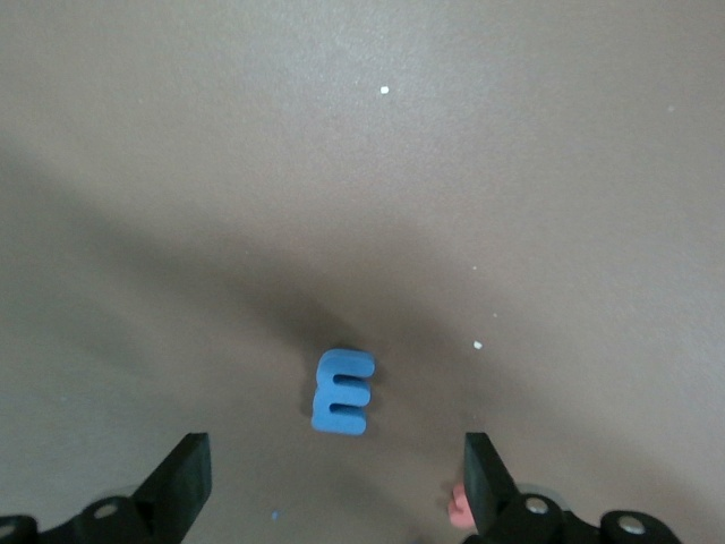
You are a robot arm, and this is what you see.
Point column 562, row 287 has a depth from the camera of 0.186 m.
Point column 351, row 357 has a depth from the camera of 0.187 m.
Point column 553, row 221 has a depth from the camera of 0.180 m.
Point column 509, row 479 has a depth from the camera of 0.118 m.
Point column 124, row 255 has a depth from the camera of 0.182 m.
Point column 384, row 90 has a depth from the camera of 0.168 m.
